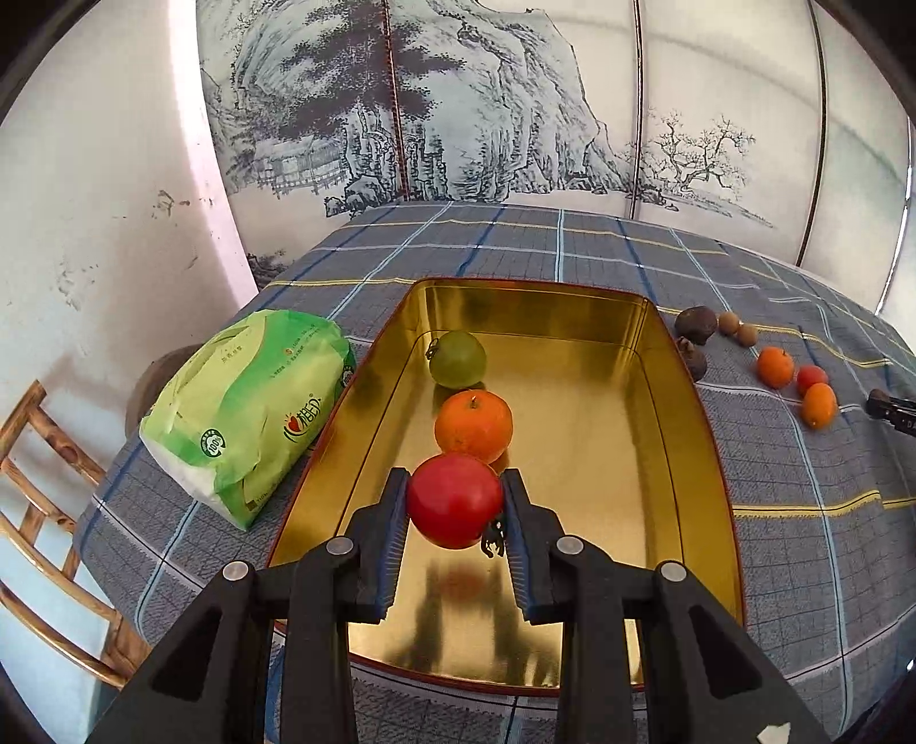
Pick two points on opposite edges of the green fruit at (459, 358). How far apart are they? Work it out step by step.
True span: about 3.6 cm
Opposite edges: (429, 366), (485, 353)
Span in the image = sqrt((485 - 429)^2 + (366 - 353)^2) = 57 px
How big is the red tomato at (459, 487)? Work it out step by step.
True span: about 2.9 cm
Opposite edges: (424, 535), (480, 461)
Span in the image = sqrt((480 - 424)^2 + (535 - 461)^2) = 93 px
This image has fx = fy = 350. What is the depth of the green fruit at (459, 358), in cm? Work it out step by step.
Distance from the camera = focal length * true span / span in the image = 350 * 3.6 / 57 = 22.1 cm
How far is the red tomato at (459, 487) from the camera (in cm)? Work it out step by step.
Distance from the camera = focal length * true span / span in the image = 350 * 2.9 / 93 = 10.9 cm
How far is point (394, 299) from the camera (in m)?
0.333
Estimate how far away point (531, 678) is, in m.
0.108
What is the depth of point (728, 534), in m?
0.100
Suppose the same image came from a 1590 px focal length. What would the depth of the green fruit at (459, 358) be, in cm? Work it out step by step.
Distance from the camera = focal length * true span / span in the image = 1590 * 3.6 / 57 = 100.4 cm
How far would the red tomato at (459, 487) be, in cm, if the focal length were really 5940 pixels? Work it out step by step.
Distance from the camera = focal length * true span / span in the image = 5940 * 2.9 / 93 = 185.2 cm
